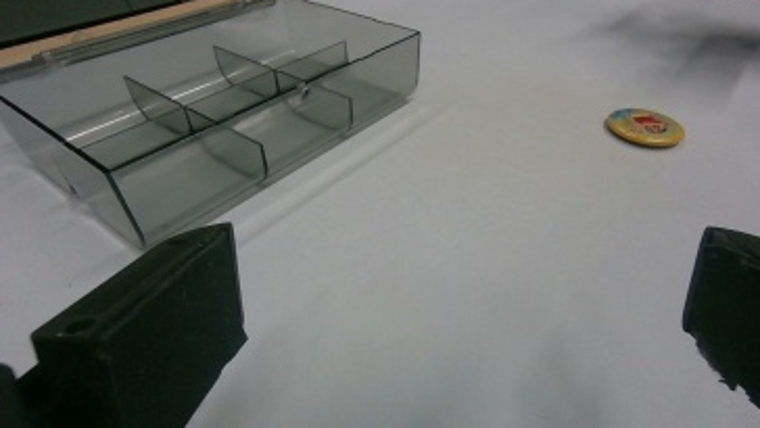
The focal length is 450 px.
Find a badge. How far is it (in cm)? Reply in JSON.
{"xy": [646, 128], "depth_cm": 26.5}
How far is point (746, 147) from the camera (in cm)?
26.4
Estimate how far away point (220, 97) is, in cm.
28.5
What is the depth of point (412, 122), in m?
0.277
